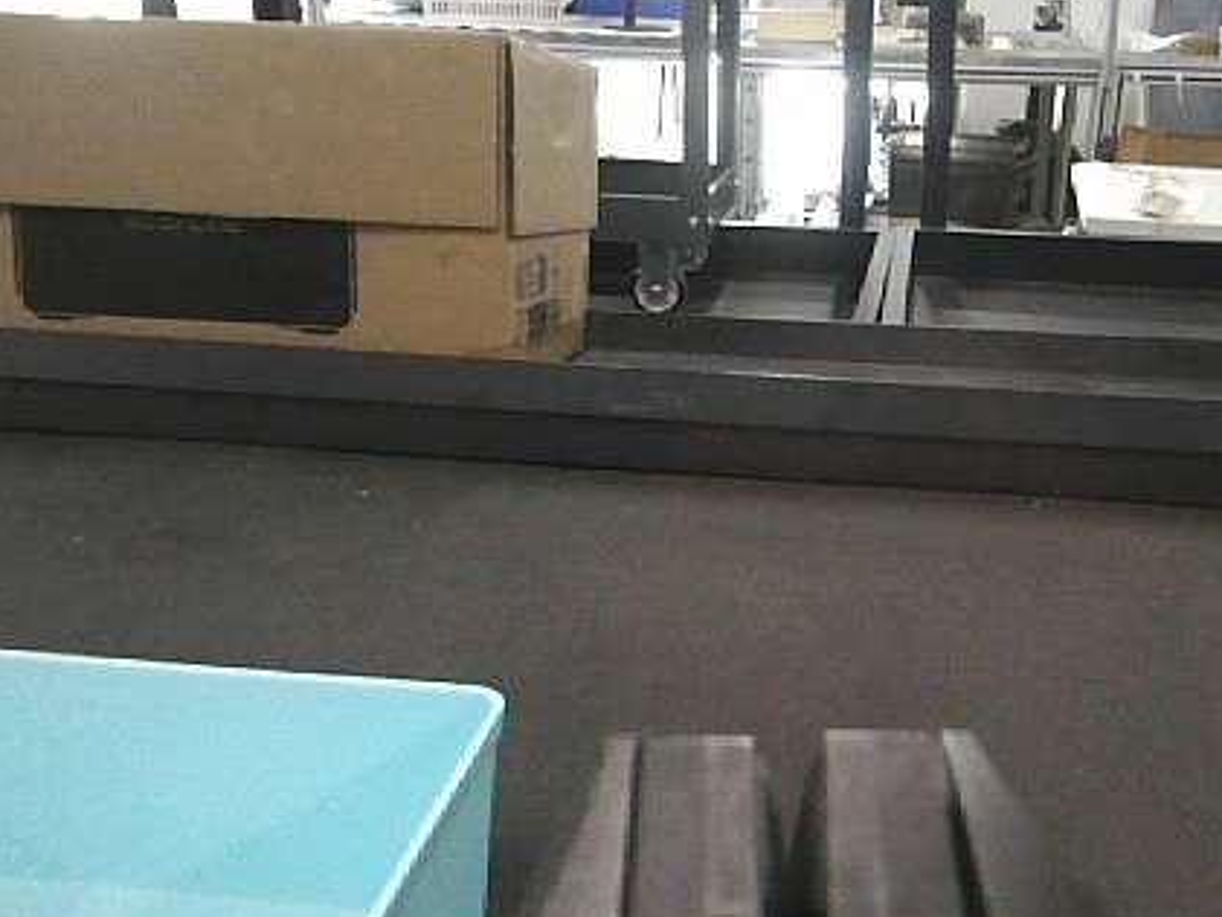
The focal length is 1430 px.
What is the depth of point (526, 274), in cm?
104.2
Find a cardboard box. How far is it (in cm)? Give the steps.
Position in the image: (358, 187)
Edge pixels: (217, 339), (228, 23)
Span in pixels = √((228 - 217)² + (339 - 23)²) = 316 px
Real span ≈ 21.7 cm
Distance from the camera = focal length · real span / span in pixels = 1430 · 21.7 / 316 = 98.2 cm
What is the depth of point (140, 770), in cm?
56.1
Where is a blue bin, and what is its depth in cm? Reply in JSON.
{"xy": [172, 898], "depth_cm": 56.9}
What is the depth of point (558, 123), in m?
1.066
